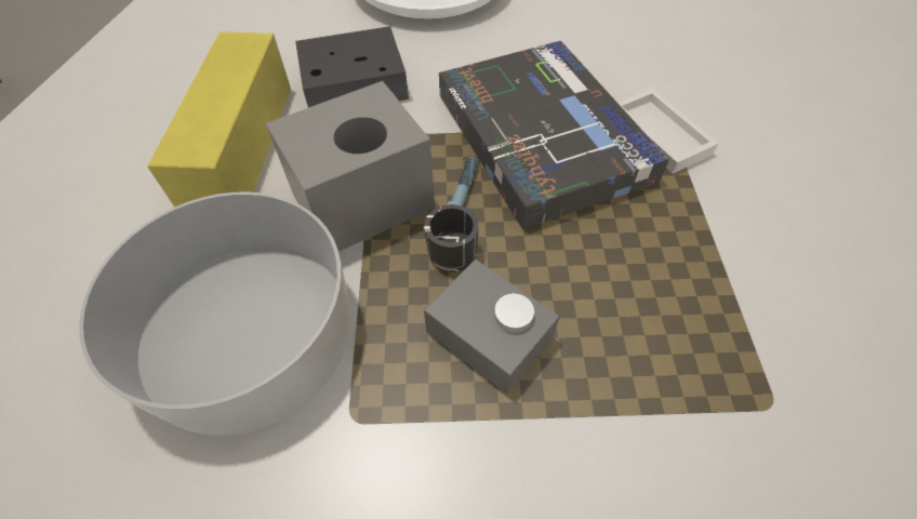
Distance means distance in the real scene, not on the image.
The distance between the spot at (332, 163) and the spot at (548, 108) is 197 mm.
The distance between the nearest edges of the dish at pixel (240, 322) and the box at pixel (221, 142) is 24 mm.
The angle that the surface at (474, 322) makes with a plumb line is 90°.
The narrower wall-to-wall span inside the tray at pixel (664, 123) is 35 mm.
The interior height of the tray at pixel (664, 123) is 8 mm.
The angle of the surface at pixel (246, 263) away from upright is 90°.
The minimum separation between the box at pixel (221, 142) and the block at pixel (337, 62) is 14 mm.
